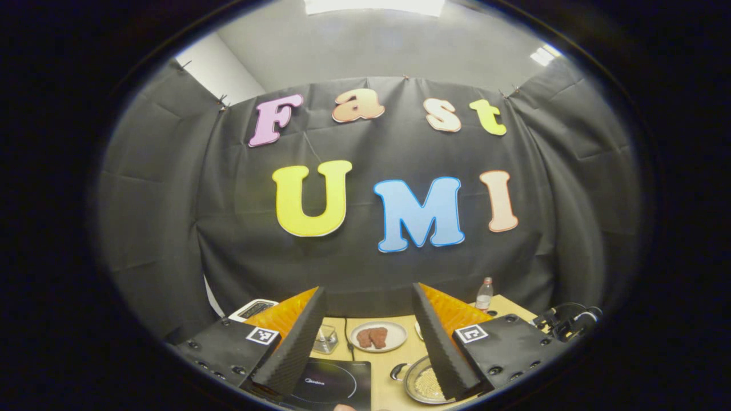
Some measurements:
- depth at the surface at (350, 111): 81.5 centimeters
- depth at the surface at (392, 133): 79.8 centimeters
- depth at the surface at (385, 221): 74.0 centimeters
- depth at the surface at (516, 180): 72.7 centimeters
- depth at the surface at (494, 204): 72.6 centimeters
- depth at the surface at (396, 171): 78.1 centimeters
- lens-to-surface at (392, 117) distance: 80.7 centimeters
